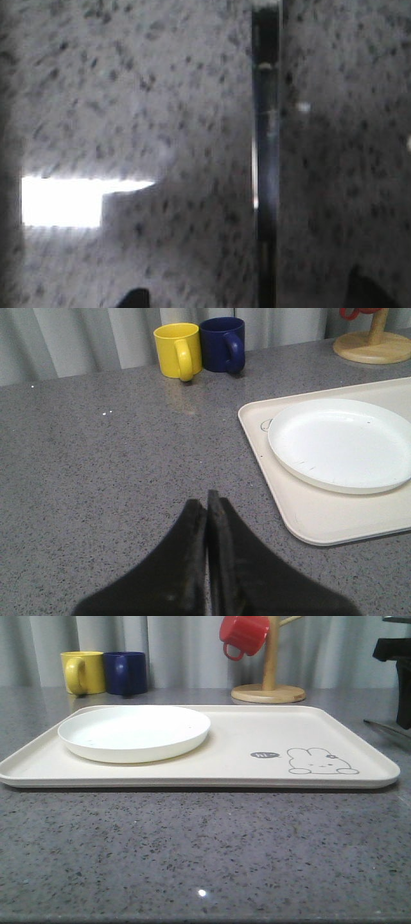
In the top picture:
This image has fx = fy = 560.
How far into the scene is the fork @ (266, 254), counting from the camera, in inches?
5.6 in

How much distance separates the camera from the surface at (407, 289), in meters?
0.144 m

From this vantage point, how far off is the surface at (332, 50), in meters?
0.137 m

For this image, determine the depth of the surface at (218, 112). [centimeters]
14.3 cm

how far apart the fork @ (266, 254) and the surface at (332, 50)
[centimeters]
5.4 cm

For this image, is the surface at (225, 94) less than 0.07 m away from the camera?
no

